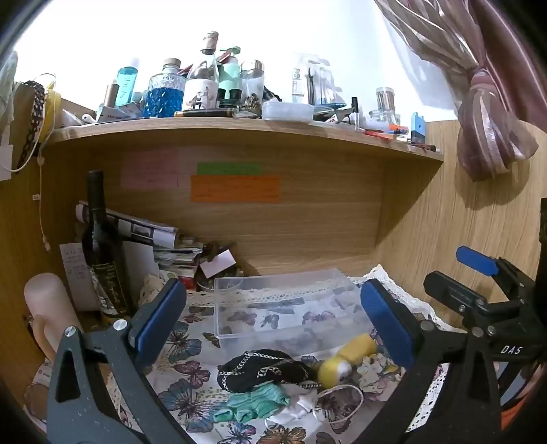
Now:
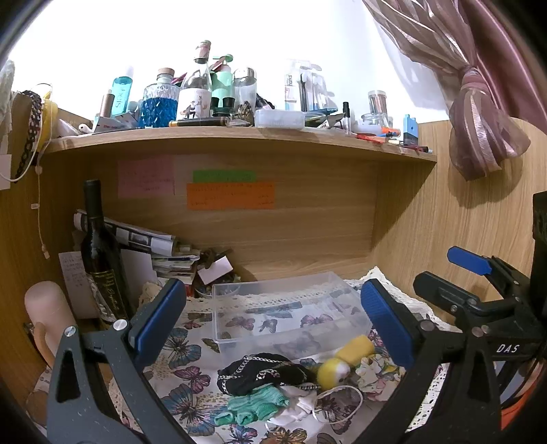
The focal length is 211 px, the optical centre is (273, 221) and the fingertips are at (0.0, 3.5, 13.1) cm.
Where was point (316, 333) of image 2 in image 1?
[318, 330]
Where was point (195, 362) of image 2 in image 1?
[195, 357]
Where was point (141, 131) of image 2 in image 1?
[146, 121]
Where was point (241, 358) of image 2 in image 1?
[242, 354]
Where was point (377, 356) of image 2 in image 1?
[379, 356]
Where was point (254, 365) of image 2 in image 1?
[255, 361]
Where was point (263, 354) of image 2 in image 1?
[264, 350]
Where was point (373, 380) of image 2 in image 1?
[374, 380]
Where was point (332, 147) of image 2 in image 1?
[340, 141]
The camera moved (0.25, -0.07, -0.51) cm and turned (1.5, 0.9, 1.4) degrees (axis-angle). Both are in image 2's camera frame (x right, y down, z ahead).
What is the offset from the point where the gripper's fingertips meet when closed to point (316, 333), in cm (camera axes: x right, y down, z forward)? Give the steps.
In image 1: (318, 330)
Lens distortion: too large to triangulate
Depth ≈ 27.1 cm
Right of the camera ≈ 6.2 cm
Down from the camera ≈ 16.3 cm
From the fingertips = (right, down, depth) - fingertips = (6.2, 16.3, 27.1) - (0.0, 3.5, 13.1) = (6.2, 12.8, 14.0) cm
Is that point where the fingertips would close? no
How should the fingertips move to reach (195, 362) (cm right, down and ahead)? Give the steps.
In image 1: (195, 357)
Lens distortion: too large to triangulate
Depth ≈ 25.6 cm
Right of the camera ≈ -12.2 cm
Down from the camera ≈ 21.9 cm
From the fingertips = (right, down, depth) - fingertips = (-12.2, 21.9, 25.6) - (0.0, 3.5, 13.1) = (-12.2, 18.4, 12.5) cm
Is that point where the fingertips would close? no
